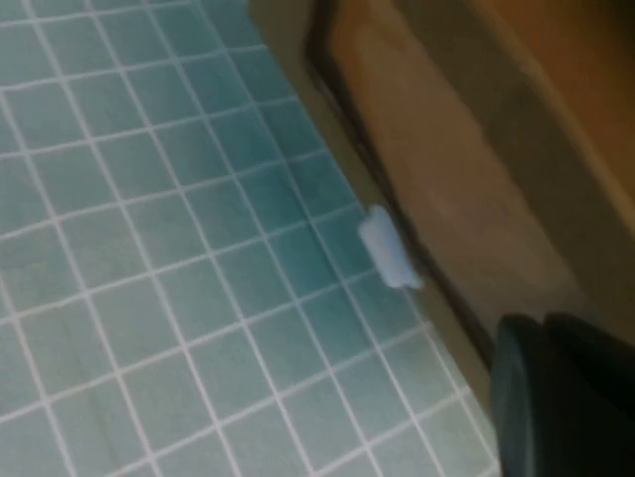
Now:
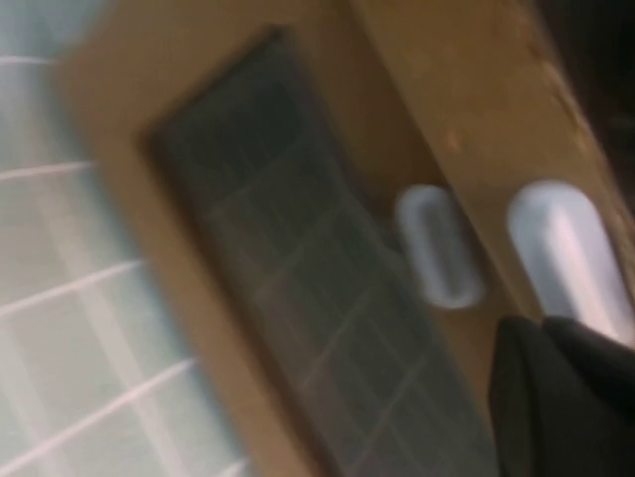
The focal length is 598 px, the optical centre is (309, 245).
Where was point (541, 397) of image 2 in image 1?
on the gripper
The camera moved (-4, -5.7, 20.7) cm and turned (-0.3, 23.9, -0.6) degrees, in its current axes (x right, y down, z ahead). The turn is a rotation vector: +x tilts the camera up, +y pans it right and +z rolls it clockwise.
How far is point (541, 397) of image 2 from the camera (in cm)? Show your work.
Match in image 1: it moves with the camera, so can't triangulate
Depth ≈ 4.6 cm
